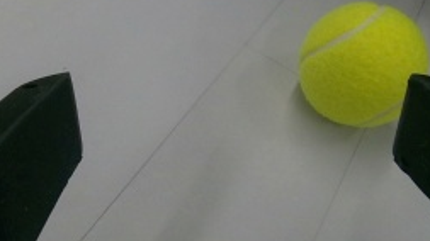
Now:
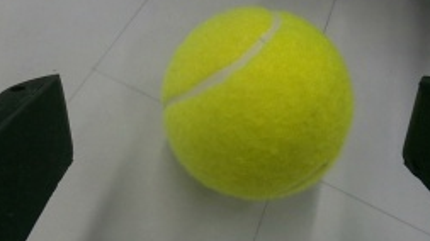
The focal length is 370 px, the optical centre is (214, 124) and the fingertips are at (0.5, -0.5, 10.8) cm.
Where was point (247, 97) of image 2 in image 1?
[362, 47]
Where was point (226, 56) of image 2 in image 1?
[350, 25]
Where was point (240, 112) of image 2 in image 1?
[357, 55]
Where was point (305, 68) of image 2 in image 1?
[399, 33]
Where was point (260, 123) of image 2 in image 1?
[369, 62]
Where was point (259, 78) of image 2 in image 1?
[370, 36]
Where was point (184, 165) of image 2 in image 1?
[308, 99]
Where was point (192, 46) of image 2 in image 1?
[326, 21]
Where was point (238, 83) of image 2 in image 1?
[357, 39]
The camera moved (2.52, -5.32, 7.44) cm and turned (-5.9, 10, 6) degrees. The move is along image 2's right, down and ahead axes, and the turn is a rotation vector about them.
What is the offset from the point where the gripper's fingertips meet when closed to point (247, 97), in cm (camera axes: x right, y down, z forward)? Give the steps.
Same point in image 1: (362, 47)
Lens distortion: small
With the camera's turn undone = (362, 47) rotated by (5.9, -10, -6) degrees = (284, 0)
Parallax in y = 0 - 97 = -97 px
Pixels from centre = 0 - 124 = -124 px
Depth = (focal length * move down - pixels from centre * move ahead) / parallax = (370 * (-5.32) - (-124) * 7.44) / (-97) = (-1968.4 - (-922.56)) / (-97) = -1045.84 / (-97) = 10.8 cm
Right of the camera = (x - centre x) * depth / focal length = (247 - 214) * 10.8 / 370 = 1.0 cm
Down from the camera = (y - centre y) * depth / focal length = (97 - 124) * 10.8 / 370 = -0.8 cm
From the fingertips = (right, down, depth) - fingertips = (1.0, -0.8, 10.8) - (0.5, -0.5, 10.8) = (0.5, -0.3, 0.0) cm
Would closing now pinch that exact spot? yes
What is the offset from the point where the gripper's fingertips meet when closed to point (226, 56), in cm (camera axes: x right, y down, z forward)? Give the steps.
Same point in image 1: (350, 25)
Lens distortion: small
With the camera's turn undone = (350, 25) rotated by (5.9, -10, -6) degrees = (271, -22)
Parallax in y = -22 - 56 = -78 px
Pixels from centre = -22 - 124 = -146 px
Depth = (focal length * move down - pixels from centre * move ahead) / parallax = (370 * (-5.32) - (-146) * 7.44) / (-78) = (-1968.4 - (-1086.24)) / (-78) = -882.16 / (-78) = 11.3 cm
Right of the camera = (x - centre x) * depth / focal length = (226 - 214) * 11.3 / 370 = 0.4 cm
Down from the camera = (y - centre y) * depth / focal length = (56 - 124) * 11.3 / 370 = -2.1 cm
From the fingertips = (right, down, depth) - fingertips = (0.4, -2.1, 11.3) - (0.5, -0.5, 10.8) = (-0.1, -1.6, 0.5) cm
Would closing now pinch that exact spot? maybe
